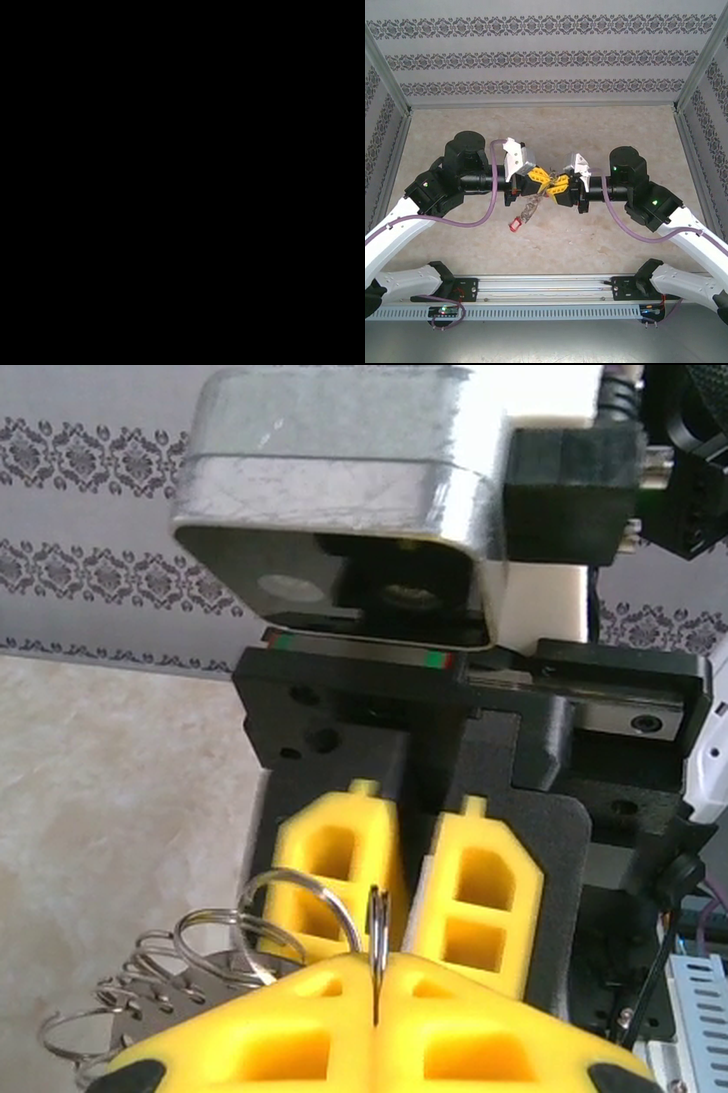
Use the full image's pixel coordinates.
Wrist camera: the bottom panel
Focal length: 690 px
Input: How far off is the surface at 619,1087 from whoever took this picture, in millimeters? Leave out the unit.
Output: 60
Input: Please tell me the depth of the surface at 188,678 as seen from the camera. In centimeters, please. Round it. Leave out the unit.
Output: 76
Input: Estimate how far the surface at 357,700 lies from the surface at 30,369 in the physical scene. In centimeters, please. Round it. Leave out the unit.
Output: 68
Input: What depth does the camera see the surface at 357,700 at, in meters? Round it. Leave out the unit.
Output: 0.14
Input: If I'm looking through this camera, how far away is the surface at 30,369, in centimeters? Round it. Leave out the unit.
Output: 64
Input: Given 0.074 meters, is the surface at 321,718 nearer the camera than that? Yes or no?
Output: No
